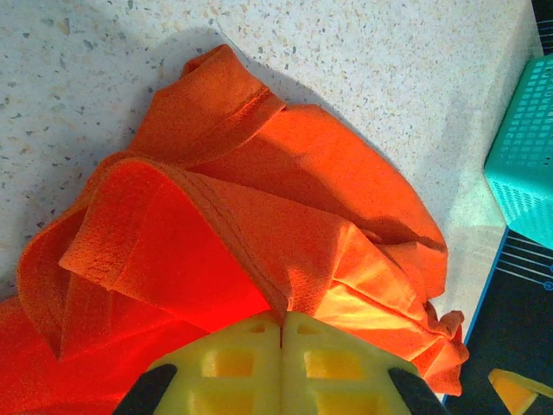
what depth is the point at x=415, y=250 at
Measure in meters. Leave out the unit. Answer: 0.308
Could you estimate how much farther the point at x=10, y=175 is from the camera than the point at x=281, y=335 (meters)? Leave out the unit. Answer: 0.057
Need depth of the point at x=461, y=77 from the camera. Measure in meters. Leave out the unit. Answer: 0.372
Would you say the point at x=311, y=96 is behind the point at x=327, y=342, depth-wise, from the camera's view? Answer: yep
